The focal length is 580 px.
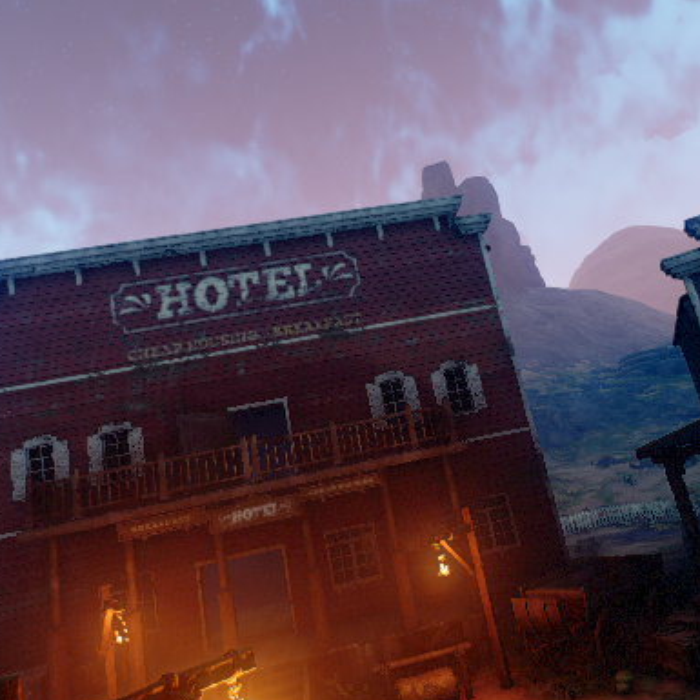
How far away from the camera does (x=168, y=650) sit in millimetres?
15813

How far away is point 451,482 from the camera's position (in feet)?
46.8

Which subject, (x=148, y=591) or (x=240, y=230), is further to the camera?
(x=240, y=230)

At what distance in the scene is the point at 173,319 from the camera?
18.1m

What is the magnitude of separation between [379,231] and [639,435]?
36.5 meters

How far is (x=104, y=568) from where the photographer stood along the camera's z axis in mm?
16309

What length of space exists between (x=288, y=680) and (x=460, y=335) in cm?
1037

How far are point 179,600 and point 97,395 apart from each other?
20.3ft

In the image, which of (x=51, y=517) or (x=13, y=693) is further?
(x=51, y=517)

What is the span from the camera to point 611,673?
33.4 ft

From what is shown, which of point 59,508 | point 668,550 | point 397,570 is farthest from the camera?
point 668,550

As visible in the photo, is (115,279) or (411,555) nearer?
(411,555)

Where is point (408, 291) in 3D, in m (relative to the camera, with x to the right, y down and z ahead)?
(1.92, -1.87, 18.48)

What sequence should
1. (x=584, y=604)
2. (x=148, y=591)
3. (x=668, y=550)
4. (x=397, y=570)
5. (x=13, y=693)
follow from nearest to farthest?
(x=13, y=693)
(x=584, y=604)
(x=397, y=570)
(x=148, y=591)
(x=668, y=550)

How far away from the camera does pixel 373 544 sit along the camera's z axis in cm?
1667

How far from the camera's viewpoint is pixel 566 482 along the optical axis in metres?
38.3

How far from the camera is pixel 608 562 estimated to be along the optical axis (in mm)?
13003

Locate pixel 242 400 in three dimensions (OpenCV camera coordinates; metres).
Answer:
(-3.09, 1.49, 17.50)

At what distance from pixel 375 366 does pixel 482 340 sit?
349cm

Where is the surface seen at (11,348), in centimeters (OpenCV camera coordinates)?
(-978, -7, 1783)

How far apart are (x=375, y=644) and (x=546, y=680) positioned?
387 centimetres

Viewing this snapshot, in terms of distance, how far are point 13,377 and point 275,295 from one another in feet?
25.5

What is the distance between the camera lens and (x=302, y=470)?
1702 cm
